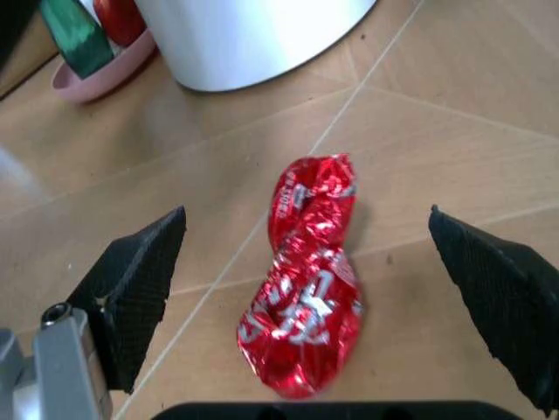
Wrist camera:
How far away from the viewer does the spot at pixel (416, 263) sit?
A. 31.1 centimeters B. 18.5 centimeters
B.

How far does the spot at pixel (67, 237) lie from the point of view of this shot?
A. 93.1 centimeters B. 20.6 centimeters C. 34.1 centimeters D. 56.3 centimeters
C.

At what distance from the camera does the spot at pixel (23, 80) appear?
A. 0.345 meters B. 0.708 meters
B.

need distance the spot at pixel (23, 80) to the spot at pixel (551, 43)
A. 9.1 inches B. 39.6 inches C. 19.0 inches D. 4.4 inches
B.

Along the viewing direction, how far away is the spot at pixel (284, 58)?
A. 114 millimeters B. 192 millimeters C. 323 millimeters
C.

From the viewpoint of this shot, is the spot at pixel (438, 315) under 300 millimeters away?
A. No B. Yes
B.

